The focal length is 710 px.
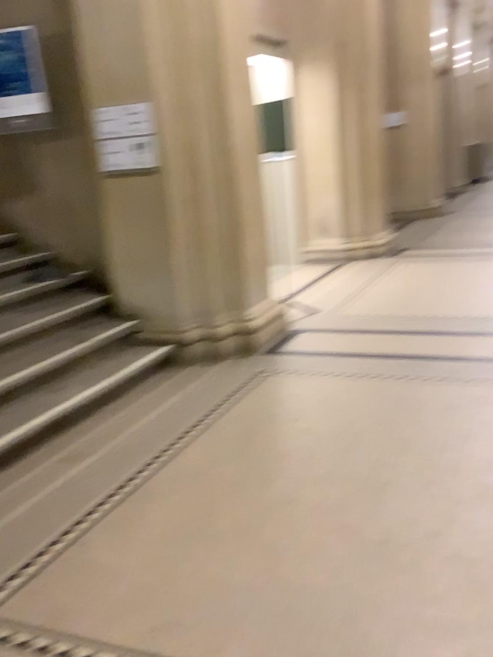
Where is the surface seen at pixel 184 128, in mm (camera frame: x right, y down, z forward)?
(-426, -1377, 4850)

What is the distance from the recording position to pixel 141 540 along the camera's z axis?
2.81 m

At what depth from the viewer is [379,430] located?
365 centimetres

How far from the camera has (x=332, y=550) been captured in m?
2.61

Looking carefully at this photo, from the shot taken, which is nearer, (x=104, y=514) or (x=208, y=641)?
(x=208, y=641)

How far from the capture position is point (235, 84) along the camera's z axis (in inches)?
194

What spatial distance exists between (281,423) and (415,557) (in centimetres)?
142

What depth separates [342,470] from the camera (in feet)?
10.6

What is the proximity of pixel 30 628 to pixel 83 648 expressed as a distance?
0.24 metres

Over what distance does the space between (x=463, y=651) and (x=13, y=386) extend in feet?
9.65

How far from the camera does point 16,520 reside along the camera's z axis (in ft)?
10.0

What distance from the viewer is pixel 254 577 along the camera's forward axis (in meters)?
2.49

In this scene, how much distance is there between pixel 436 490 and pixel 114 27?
354 cm

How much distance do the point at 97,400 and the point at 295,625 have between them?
2.40m

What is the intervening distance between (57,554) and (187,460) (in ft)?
2.89

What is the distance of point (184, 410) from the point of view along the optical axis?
13.6 feet

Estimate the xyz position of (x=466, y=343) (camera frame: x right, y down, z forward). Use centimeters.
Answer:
(152, 10, 489)

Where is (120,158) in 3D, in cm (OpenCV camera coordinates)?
(-87, -117, 488)

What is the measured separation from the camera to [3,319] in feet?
15.6
